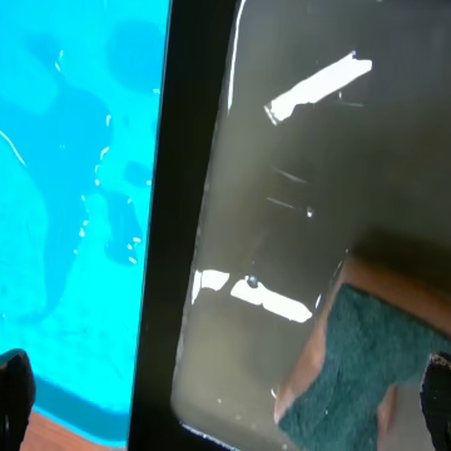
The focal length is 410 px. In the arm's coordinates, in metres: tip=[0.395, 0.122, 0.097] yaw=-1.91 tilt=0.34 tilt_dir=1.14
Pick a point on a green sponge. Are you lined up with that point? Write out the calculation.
Green sponge: pixel (381, 342)
Spot straight below the gripper: (300, 221)
Offset right in the picture ≈ 0.040 m
Offset up in the picture ≈ -0.039 m
Picture right, in the arm's axes = (cos(yaw), sin(yaw)) = (cos(-1.91), sin(-1.91)) = (-0.333, -0.943)
Picture up, in the arm's axes = (-sin(yaw), cos(yaw)) = (0.943, -0.333)
Move = offset right · picture right + offset up · picture up = 0.040 · (-0.333, -0.943) + (-0.039) · (0.943, -0.333) = (-0.050, -0.025) m
Target = tip + move = (0.395, 0.122) + (-0.050, -0.025) = (0.345, 0.097) m
Distance to move = √((-0.050)² + (-0.025)²) = 0.056 m
Lined up (within 0.02 m)? 0.056 ≥ 0.02, so no
